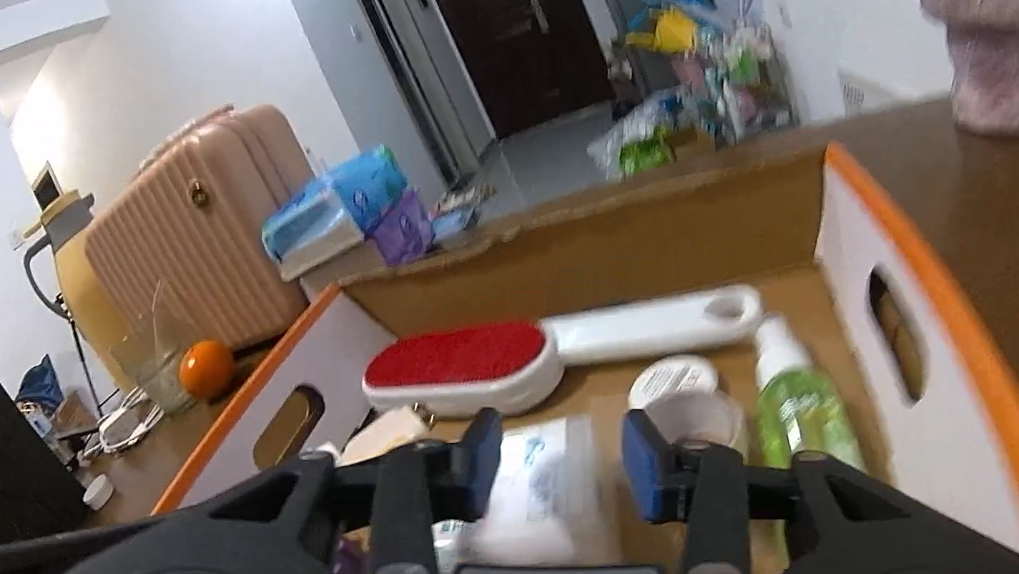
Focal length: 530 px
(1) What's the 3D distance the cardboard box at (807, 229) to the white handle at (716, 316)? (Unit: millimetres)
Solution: 77 millimetres
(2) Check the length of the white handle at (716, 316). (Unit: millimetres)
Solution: 104 millimetres
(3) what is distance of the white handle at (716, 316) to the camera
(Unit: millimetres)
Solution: 249 millimetres
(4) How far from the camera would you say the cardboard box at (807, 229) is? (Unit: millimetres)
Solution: 266 millimetres
